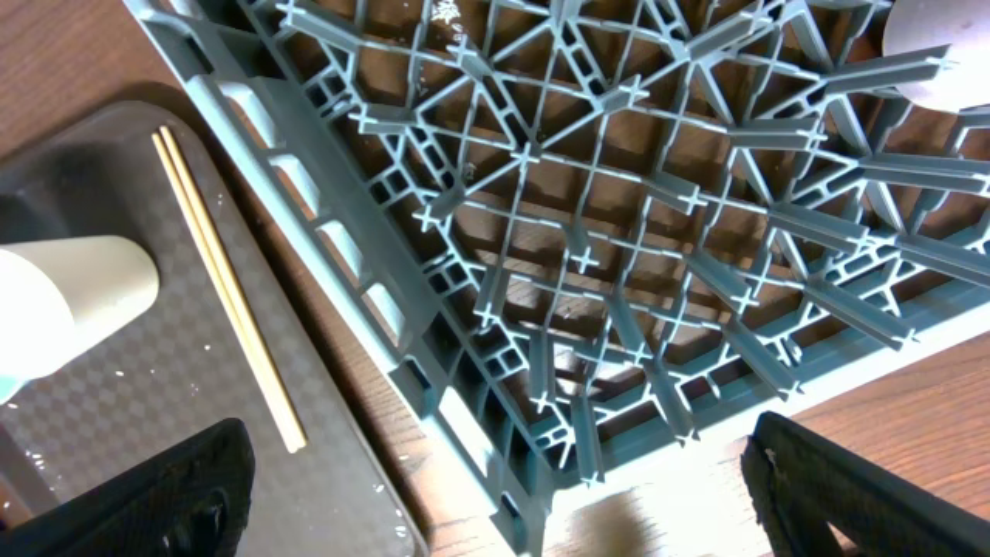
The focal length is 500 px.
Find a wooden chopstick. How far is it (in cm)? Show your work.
Position in the image: (180, 178)
Edges: (159, 132), (298, 447)
Span in the image = √((298 − 159)² + (447 − 132)²) = 344 px
True span ≈ 24.0 cm
Depth = focal length × true span ÷ span in the image = 500 × 24.0 ÷ 344 = 34.9 cm
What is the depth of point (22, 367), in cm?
27.9
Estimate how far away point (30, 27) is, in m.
0.32
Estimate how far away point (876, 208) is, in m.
0.29
